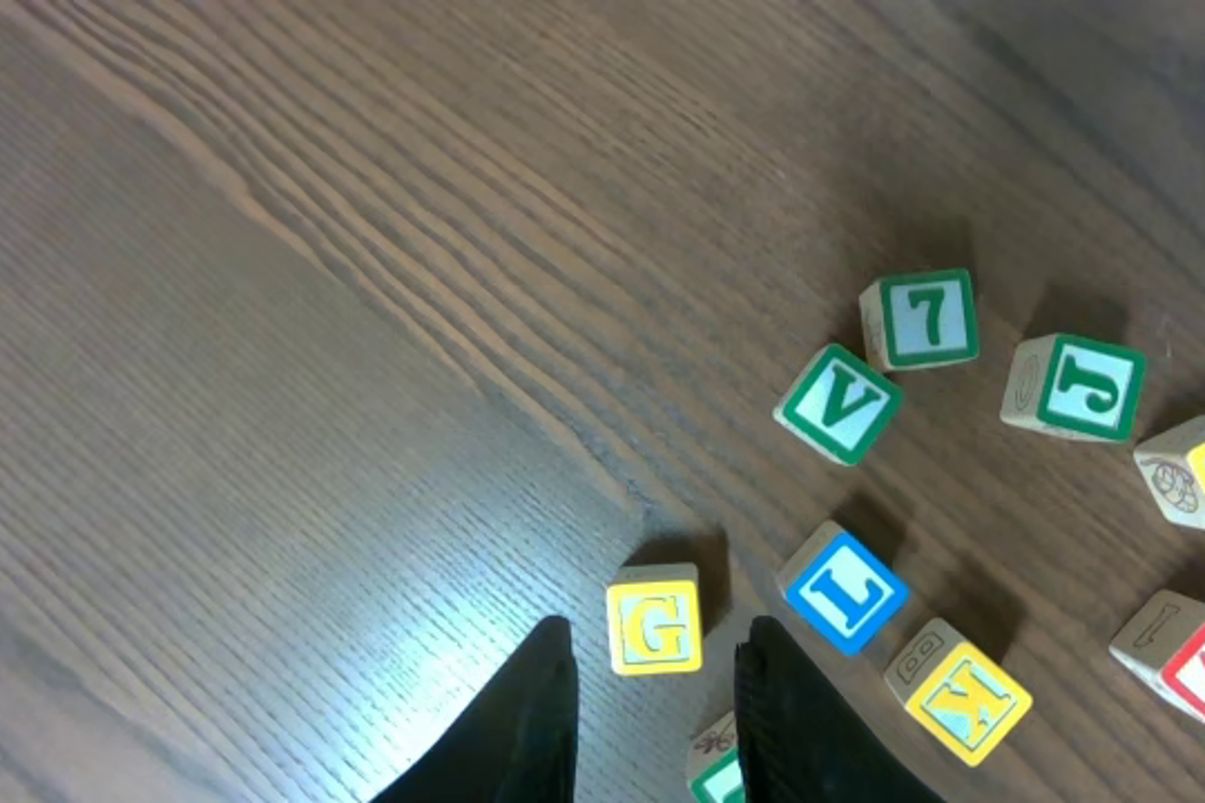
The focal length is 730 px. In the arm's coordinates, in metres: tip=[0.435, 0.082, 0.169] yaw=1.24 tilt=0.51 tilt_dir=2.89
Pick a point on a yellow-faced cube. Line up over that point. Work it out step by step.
Yellow-faced cube: at (652, 594)
Spot straight below the gripper: (668, 517)
Gap right in the image ~ -0.005 m
Gap up in the image ~ -0.023 m
Image right, in the arm's axes = (cos(yaw), sin(yaw)) = (cos(1.24), sin(1.24)) = (0.325, 0.946)
Image up, in the arm's axes = (-sin(yaw), cos(yaw)) = (-0.946, 0.325)
Move = gap right * image right + gap up * image up = -0.005 * (0.325, 0.946) + (-0.023) * (-0.946, 0.325) = (0.020, -0.012) m
Goal = tip + move = (0.435, 0.082) + (0.020, -0.012) = (0.455, 0.070) m
Distance to move = sqrt(0.020**2 + (-0.012)**2) = 0.023 m
Lined up before the move (within 0.02 m)? 0.023 >= 0.02, so no
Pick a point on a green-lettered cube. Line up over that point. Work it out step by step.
Green-lettered cube: at (835, 411)
Spot straight below the gripper: (668, 517)
Gap right in the image ~ 0.056 m
Gap up in the image ~ 0.038 m
Image right, in the arm's axes = (cos(yaw), sin(yaw)) = (cos(1.24), sin(1.24)) = (0.325, 0.946)
Image up, in the arm's axes = (-sin(yaw), cos(yaw)) = (-0.946, 0.325)
Move = gap right * image right + gap up * image up = 0.056 * (0.325, 0.946) + 0.038 * (-0.946, 0.325) = (-0.018, 0.065) m
Goal = tip + move = (0.435, 0.082) + (-0.018, 0.065) = (0.417, 0.147) m
Distance to move = sqrt((-0.018)**2 + 0.065**2) = 0.067 m
Lined up before the move (within 0.02 m)? 0.067 >= 0.02, so no
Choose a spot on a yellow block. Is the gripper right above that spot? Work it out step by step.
Yellow block: at (969, 703)
Spot straight below the gripper: (668, 517)
Gap right in the image ~ 0.098 m
Gap up in the image ~ -0.055 m
Image right, in the arm's axes = (cos(yaw), sin(yaw)) = (cos(1.24), sin(1.24)) = (0.325, 0.946)
Image up, in the arm's axes = (-sin(yaw), cos(yaw)) = (-0.946, 0.325)
Move = gap right * image right + gap up * image up = 0.098 * (0.325, 0.946) + (-0.055) * (-0.946, 0.325) = (0.084, 0.075) m
Goal = tip + move = (0.435, 0.082) + (0.084, 0.075) = (0.519, 0.157) m
Distance to move = sqrt(0.084**2 + 0.075**2) = 0.113 m
Lined up (within 0.02 m)? 0.113 >= 0.02, so no
